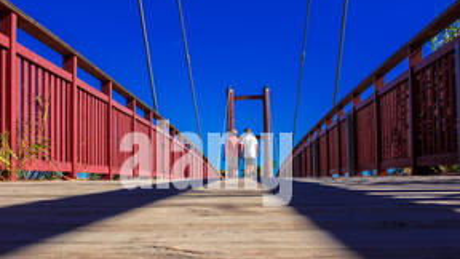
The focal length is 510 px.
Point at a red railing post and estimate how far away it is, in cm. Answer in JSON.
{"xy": [10, 85], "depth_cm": 352.5}
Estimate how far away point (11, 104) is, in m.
3.552
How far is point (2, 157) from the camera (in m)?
3.342
